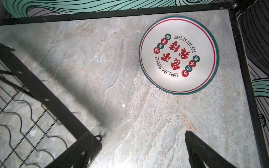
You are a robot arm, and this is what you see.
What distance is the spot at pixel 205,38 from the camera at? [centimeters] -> 25.1
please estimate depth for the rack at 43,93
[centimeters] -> 21.1
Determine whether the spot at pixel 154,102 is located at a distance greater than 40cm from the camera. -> No.
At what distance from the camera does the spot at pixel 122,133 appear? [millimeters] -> 236
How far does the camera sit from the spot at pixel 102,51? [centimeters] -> 27.6
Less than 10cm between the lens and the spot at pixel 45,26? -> No.
